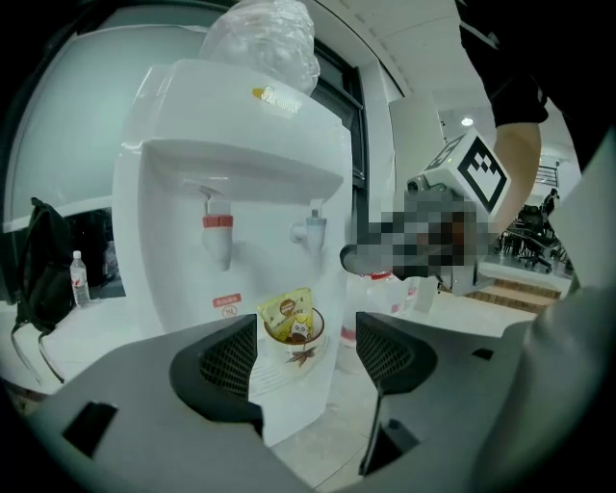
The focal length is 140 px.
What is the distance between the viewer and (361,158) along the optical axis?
127.4 cm

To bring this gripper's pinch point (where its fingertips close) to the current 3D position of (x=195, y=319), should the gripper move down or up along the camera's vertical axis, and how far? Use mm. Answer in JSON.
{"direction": "down", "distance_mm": 41}

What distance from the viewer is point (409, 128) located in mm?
918

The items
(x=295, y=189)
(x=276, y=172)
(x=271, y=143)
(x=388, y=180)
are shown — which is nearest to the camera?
(x=271, y=143)

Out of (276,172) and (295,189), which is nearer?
(276,172)

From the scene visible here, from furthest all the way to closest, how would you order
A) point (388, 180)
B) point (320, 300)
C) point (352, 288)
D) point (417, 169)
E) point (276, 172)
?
1. point (388, 180)
2. point (417, 169)
3. point (352, 288)
4. point (320, 300)
5. point (276, 172)

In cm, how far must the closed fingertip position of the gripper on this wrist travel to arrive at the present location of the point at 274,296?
12.5

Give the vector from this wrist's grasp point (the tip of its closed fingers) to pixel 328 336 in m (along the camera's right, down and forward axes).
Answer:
(0.036, 0.153, 0.184)

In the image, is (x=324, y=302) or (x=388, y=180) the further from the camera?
(x=388, y=180)

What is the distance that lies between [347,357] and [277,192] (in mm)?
841

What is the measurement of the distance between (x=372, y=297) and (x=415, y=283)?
1.999 ft

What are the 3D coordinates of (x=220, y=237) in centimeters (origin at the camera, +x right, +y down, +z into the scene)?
(-7.9, -0.7, 11.8)

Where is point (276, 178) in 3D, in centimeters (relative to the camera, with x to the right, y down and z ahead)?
(-4.3, -8.9, 18.1)

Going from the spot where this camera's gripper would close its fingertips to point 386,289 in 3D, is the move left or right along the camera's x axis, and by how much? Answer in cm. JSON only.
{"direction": "right", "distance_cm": 36.0}

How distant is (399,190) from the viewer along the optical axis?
1.104 m

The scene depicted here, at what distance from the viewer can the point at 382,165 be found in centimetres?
117.4

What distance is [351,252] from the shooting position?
160 mm

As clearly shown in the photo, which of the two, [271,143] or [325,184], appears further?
[325,184]

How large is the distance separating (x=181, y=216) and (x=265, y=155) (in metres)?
0.112

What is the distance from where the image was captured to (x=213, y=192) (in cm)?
14.3

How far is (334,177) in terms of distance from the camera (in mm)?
218

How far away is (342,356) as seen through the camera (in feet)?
2.120

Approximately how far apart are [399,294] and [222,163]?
979mm

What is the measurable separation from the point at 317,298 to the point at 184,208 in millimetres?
249

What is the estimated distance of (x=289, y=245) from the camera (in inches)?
8.69

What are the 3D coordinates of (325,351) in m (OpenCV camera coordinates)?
(0.039, 0.250, 0.293)

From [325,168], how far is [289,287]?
0.192m
